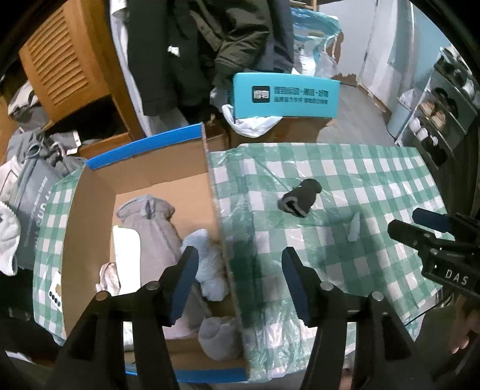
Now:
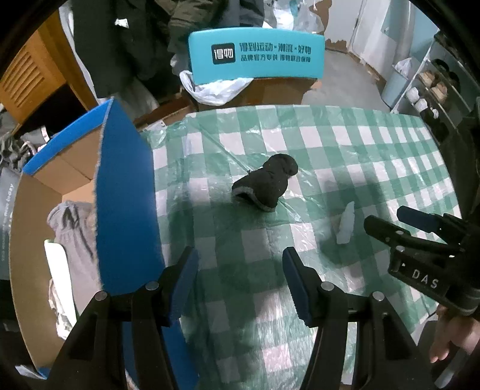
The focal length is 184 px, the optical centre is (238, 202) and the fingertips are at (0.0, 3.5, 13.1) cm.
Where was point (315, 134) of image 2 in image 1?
[332, 166]
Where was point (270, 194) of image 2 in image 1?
[306, 203]
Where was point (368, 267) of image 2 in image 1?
[372, 261]
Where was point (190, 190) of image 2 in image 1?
[249, 199]
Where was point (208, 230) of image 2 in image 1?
[263, 227]
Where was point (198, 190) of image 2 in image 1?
[255, 199]
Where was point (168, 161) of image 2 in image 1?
[229, 177]
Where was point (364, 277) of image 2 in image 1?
[369, 269]
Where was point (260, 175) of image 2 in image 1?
[301, 190]
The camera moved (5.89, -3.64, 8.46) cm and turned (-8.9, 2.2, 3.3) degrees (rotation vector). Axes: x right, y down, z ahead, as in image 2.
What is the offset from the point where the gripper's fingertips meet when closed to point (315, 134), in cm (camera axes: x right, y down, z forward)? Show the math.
In image 1: (332, 166)
Lens distortion: too large to triangulate
Estimated depth ≈ 24.4 cm
Right of the camera ≈ 11.3 cm
Down from the camera ≈ -10.0 cm
From the fingertips = (right, down, depth) - fingertips = (11.3, -10.0, 24.4) - (0.0, 3.5, 13.1) = (11.3, -13.5, 11.3) cm
Between the fingers? no
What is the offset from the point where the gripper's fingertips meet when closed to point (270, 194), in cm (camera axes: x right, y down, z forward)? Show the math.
In image 1: (306, 203)
Lens distortion: too large to triangulate
Estimated depth ≈ 17.5 cm
Right of the camera = (x - centre x) × depth / focal length = (270 - 238) × 17.5 / 184 = 3.0 cm
Down from the camera = (y - centre y) × depth / focal length = (194 - 202) × 17.5 / 184 = -0.8 cm
From the fingertips = (right, down, depth) - fingertips = (3.0, -0.8, 17.5) - (0.0, 3.5, 13.1) = (3.0, -4.3, 4.4) cm
Between the fingers? no
